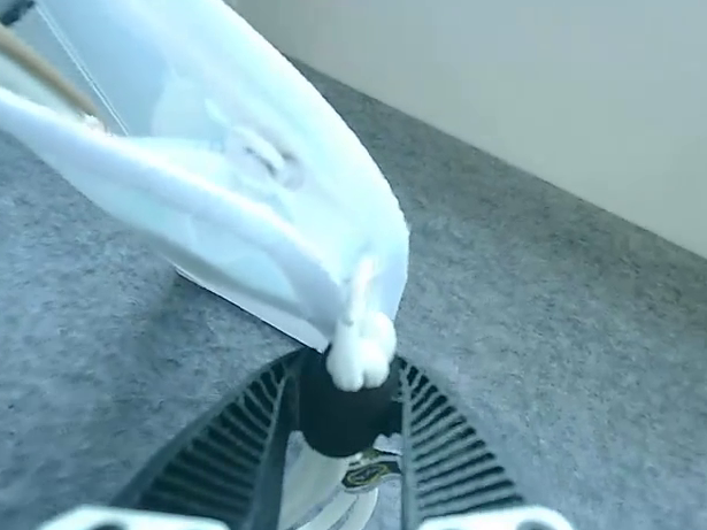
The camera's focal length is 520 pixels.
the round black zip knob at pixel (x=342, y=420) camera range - 11 centimeters
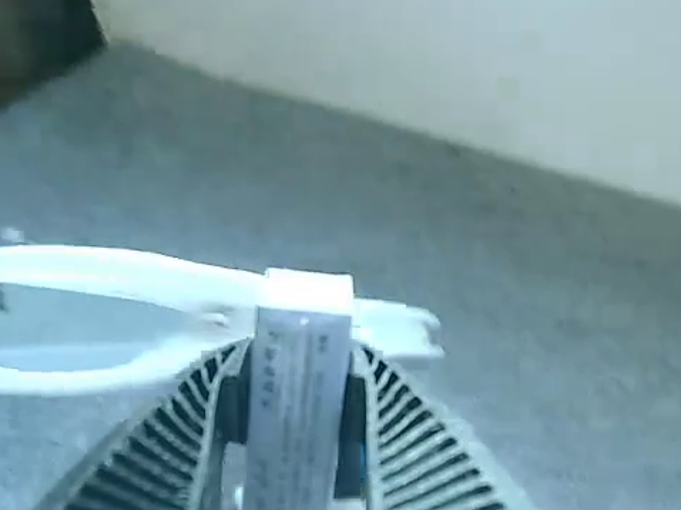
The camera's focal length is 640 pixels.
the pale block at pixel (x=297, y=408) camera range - 12 centimeters
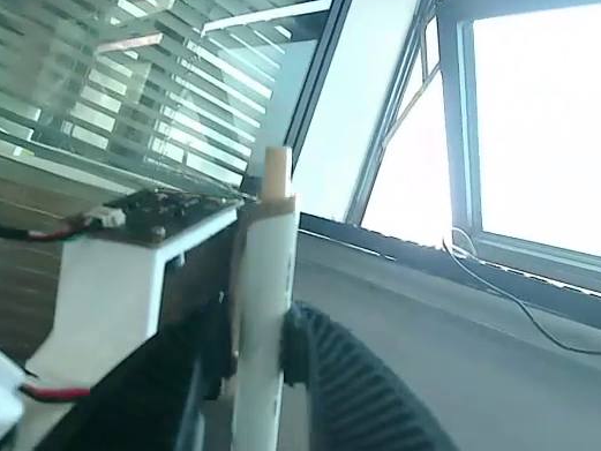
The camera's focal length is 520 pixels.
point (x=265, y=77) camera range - 72 centimeters
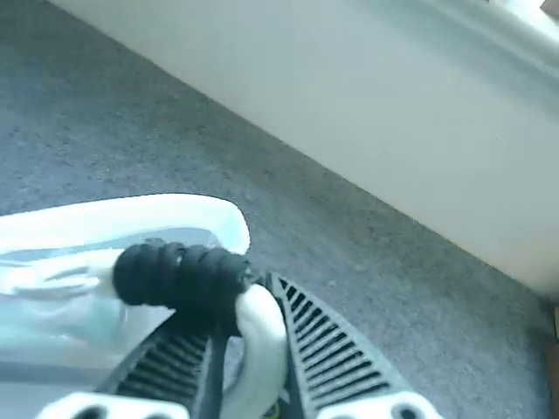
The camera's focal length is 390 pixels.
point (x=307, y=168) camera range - 56 centimeters
